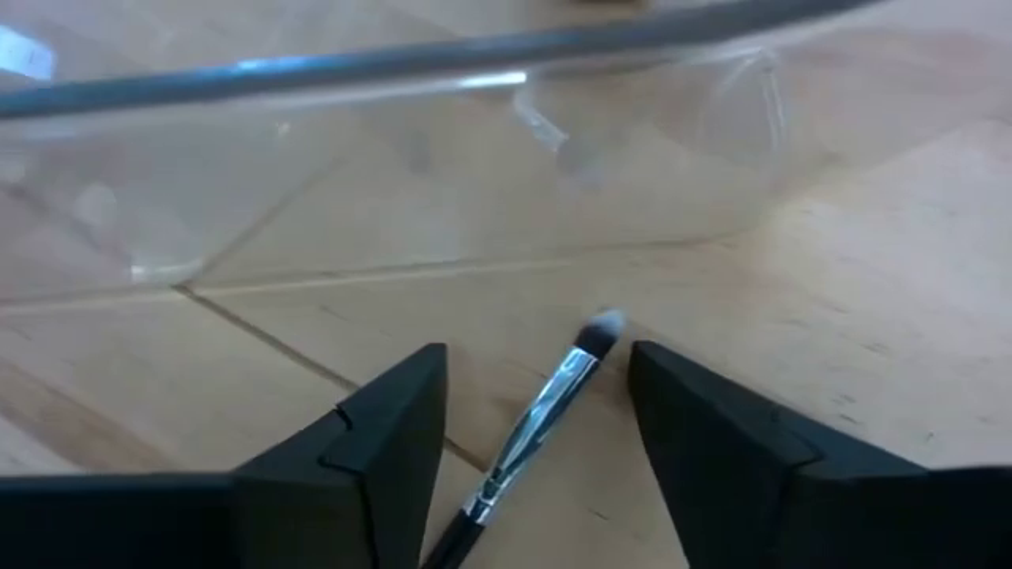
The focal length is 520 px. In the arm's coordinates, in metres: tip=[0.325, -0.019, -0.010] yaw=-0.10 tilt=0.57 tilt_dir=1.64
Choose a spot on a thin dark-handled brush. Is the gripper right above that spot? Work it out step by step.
Thin dark-handled brush: at (546, 414)
Spot straight below the gripper: (553, 368)
Offset right in the image ~ -0.002 m
Offset up in the image ~ -0.010 m
Image right, in the arm's axes = (cos(yaw), sin(yaw)) = (cos(-0.10), sin(-0.10)) = (0.995, -0.100)
Image up, in the arm's axes = (-sin(yaw), cos(yaw)) = (0.100, 0.995)
Move = offset right * image right + offset up * image up = -0.002 * (0.995, -0.100) + (-0.010) * (0.100, 0.995) = (-0.003, -0.010) m
Target = tip + move = (0.325, -0.019) + (-0.003, -0.010) = (0.322, -0.029) m
Length of the move = sqrt((-0.003)**2 + (-0.010)**2) = 0.010 m
Lined up (within 0.02 m)? 0.010 < 0.02, so yes
